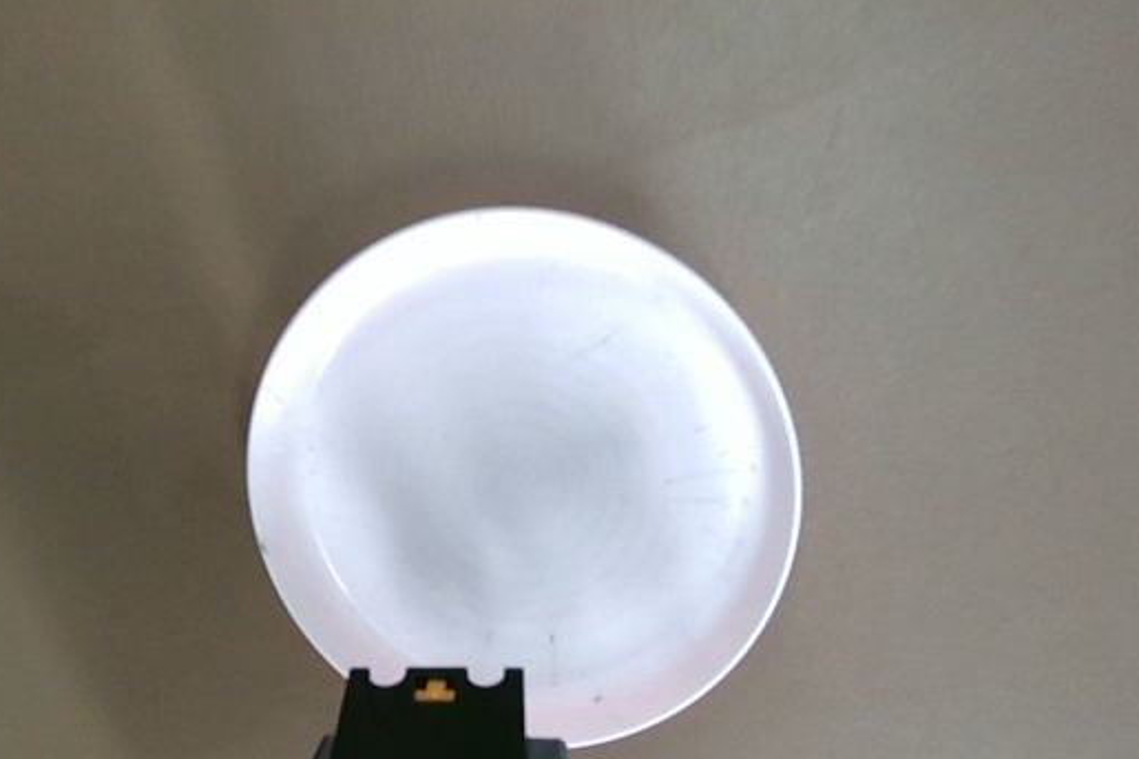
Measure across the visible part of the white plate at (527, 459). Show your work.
Real size ≈ 18.4 cm
Edge pixels: (265, 377), (793, 555)
Size in pixels = √((793 − 265)² + (555 − 377)²) = 557 px
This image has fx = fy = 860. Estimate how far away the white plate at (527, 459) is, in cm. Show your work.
Distance = focal length × real size ÷ size in pixels = 860 × 18.4 ÷ 557 = 28.4 cm
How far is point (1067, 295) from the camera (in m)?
0.256
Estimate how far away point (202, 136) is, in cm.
28.8
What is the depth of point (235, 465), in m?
0.317
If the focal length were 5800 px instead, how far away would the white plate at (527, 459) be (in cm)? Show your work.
Distance = focal length × real size ÷ size in pixels = 5800 × 18.4 ÷ 557 = 191.6 cm
